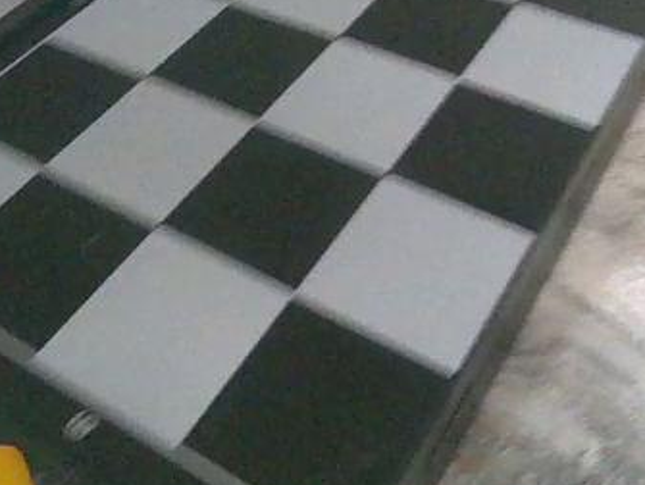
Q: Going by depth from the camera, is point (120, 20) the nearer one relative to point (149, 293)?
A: No.
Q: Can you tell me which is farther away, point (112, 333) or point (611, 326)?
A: point (611, 326)
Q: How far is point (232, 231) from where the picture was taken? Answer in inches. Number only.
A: 7.2
